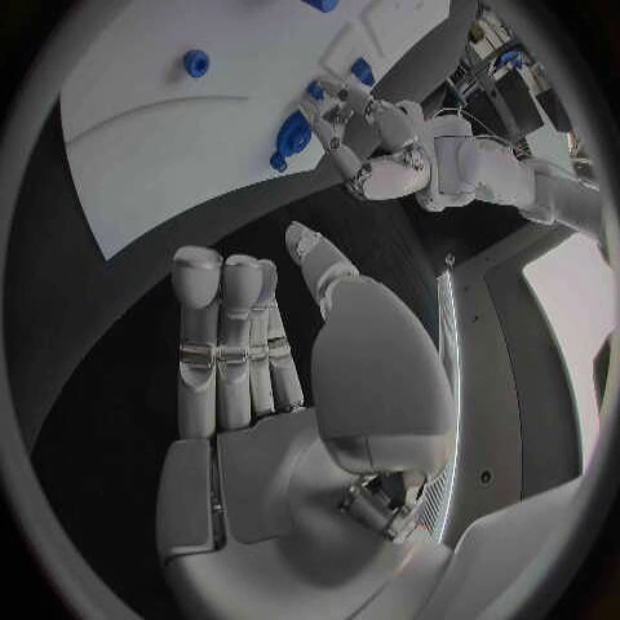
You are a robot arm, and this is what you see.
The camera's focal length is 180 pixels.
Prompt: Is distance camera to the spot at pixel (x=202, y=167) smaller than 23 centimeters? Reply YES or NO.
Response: YES.

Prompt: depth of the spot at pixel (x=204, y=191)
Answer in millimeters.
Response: 166 millimeters.

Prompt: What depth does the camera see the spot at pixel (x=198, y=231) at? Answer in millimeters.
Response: 227 millimeters.

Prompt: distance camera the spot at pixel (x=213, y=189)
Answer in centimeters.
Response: 17.6 centimeters.

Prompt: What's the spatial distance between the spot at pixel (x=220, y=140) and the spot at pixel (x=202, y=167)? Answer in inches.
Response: 1.2 inches.

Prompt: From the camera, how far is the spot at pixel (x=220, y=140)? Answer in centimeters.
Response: 12.7 centimeters.

